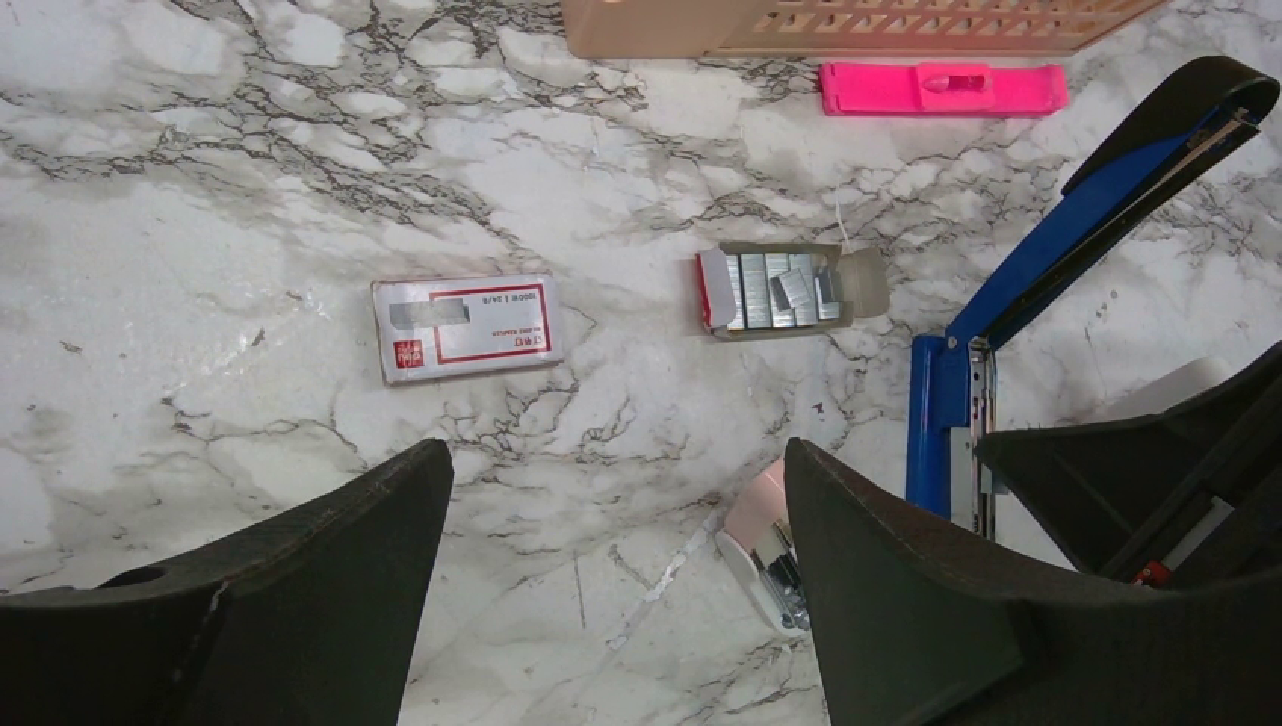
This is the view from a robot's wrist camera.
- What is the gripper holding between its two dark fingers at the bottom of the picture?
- Nothing
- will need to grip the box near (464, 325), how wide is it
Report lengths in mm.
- about 36 mm
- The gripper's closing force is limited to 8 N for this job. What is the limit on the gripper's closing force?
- 8 N
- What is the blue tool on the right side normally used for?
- It is used to fasten sheets of paper together with staples.
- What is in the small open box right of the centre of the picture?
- Strips of metal staples
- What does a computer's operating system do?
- It manages the computer's hardware and lets other programs run.
